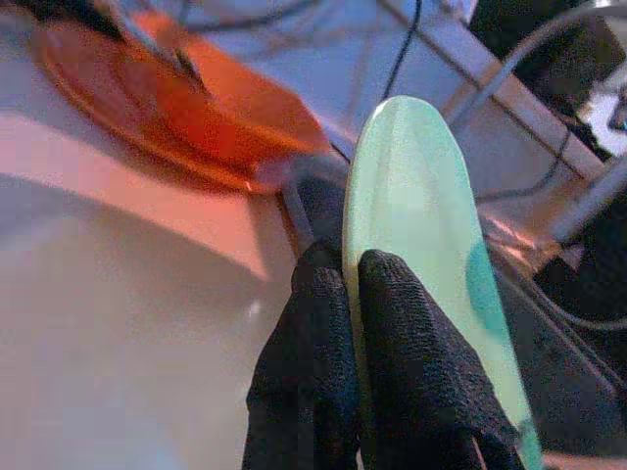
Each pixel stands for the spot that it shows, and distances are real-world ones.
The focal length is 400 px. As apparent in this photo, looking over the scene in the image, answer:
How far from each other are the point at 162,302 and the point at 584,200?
0.732 meters

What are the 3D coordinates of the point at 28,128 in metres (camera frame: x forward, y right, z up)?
(0.216, -0.157, 0.060)

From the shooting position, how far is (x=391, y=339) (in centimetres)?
6.6

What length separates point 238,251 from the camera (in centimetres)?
24.8

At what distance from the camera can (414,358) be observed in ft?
0.203

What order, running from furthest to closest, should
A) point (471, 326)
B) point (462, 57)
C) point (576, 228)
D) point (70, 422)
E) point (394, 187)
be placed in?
1. point (576, 228)
2. point (462, 57)
3. point (471, 326)
4. point (394, 187)
5. point (70, 422)

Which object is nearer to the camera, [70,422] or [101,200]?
[70,422]

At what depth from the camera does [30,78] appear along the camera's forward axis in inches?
9.89

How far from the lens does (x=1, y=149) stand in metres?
0.194

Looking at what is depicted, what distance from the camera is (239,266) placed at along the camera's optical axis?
0.778ft

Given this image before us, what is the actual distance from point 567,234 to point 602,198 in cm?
7.9

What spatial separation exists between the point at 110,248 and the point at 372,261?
15.0 centimetres

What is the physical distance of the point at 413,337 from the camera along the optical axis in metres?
0.064

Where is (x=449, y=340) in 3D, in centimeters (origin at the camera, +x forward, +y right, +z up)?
(6.5, 2.2, -1.7)

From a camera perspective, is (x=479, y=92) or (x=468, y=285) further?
(x=479, y=92)

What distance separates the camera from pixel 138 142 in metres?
0.258

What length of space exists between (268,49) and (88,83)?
0.276 meters
